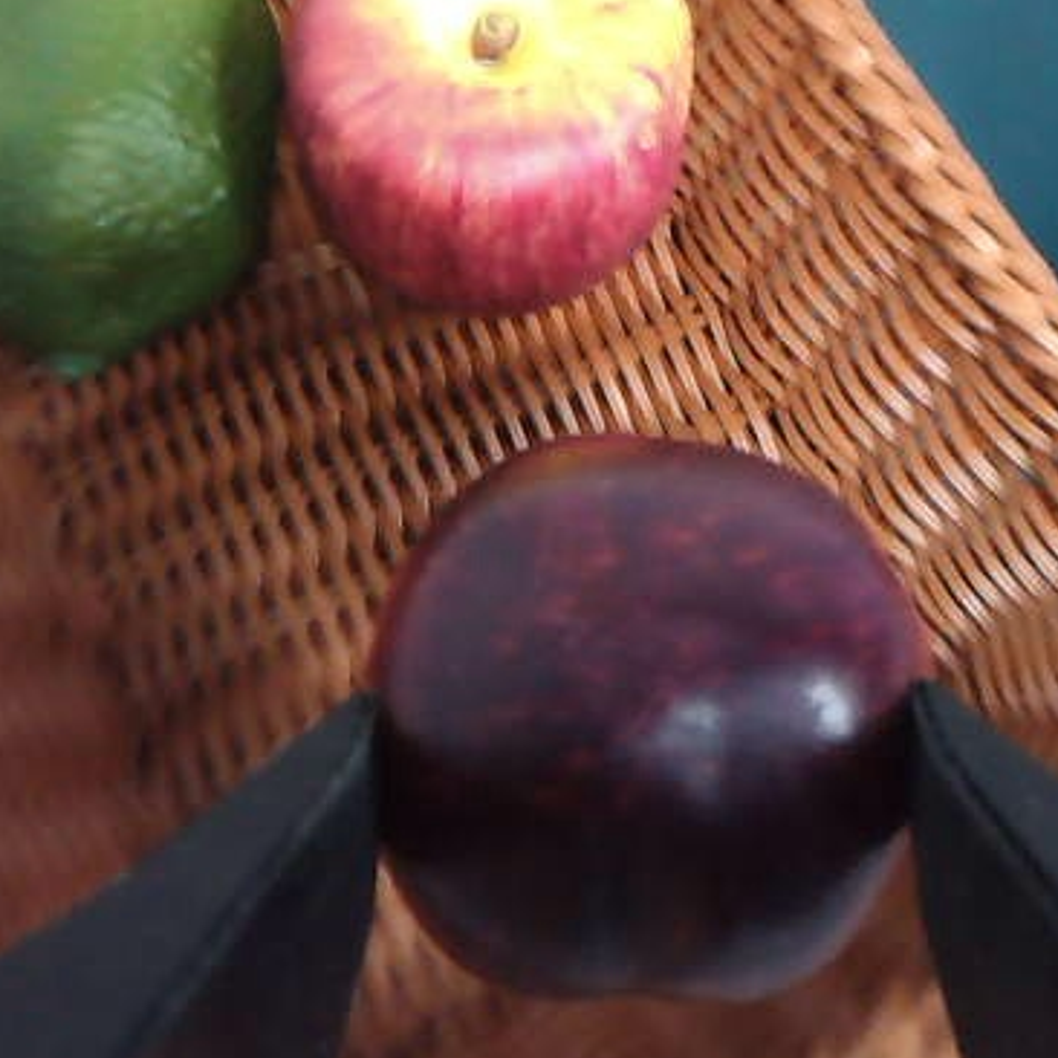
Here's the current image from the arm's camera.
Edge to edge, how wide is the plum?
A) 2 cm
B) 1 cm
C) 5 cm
C)
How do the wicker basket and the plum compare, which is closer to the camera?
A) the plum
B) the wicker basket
A)
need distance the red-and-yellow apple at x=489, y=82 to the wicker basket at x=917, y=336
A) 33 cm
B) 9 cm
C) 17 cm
B)
